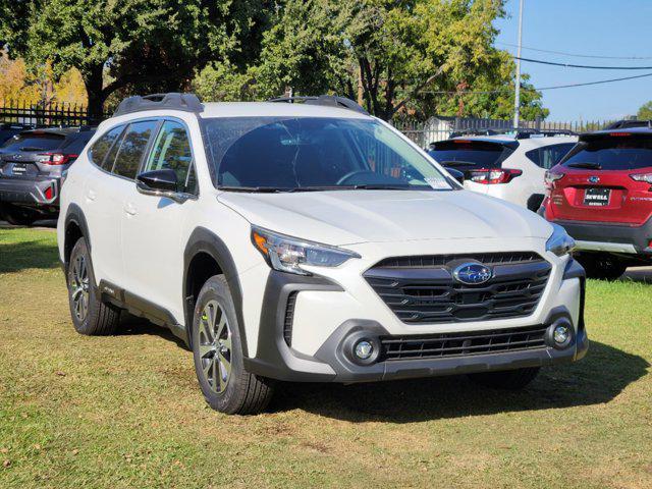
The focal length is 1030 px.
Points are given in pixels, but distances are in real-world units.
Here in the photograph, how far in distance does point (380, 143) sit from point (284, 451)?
264 centimetres

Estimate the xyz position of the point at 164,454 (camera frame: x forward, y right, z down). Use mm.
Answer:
(4844, -761, 992)

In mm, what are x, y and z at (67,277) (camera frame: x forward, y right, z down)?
(8398, -2111, 271)

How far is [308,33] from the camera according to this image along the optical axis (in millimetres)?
35281

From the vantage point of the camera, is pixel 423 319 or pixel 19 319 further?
pixel 19 319

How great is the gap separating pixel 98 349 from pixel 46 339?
1.88 ft

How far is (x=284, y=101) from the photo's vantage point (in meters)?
7.64

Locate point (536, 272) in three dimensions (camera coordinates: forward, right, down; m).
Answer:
(5.37, 1.10, 0.15)

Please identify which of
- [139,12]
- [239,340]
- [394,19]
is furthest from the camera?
[394,19]

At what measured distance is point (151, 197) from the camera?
666cm

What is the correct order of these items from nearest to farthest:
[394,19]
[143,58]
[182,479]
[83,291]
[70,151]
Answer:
[182,479], [83,291], [70,151], [143,58], [394,19]

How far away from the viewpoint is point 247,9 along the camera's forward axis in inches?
1347

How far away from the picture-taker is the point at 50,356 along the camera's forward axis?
715 centimetres

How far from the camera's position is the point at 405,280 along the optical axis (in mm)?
5023

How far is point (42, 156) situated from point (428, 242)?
1383 centimetres

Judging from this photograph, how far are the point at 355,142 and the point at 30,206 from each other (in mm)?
12451

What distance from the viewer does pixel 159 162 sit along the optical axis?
686 cm

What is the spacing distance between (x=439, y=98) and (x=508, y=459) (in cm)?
6174

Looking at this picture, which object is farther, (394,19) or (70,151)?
(394,19)

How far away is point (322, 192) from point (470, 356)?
140 cm

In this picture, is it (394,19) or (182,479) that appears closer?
(182,479)

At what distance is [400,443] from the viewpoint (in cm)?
512

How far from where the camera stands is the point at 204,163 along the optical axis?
612 centimetres
